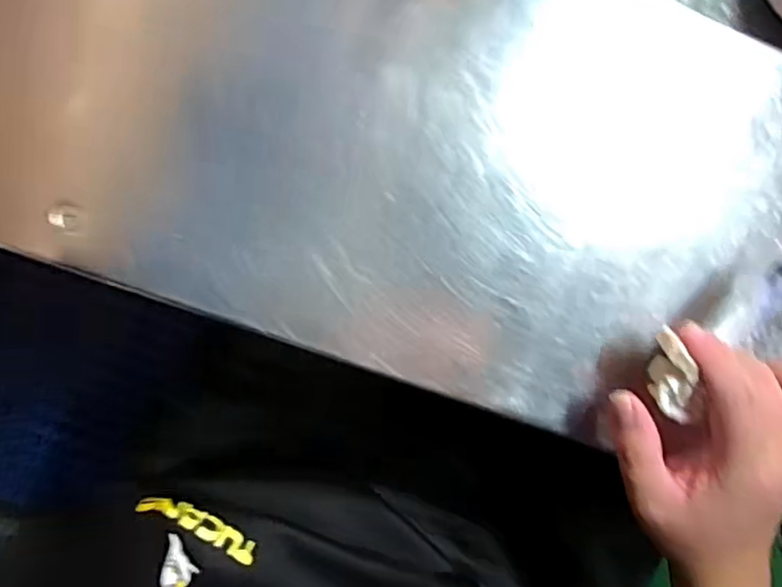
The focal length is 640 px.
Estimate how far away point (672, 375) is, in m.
0.301
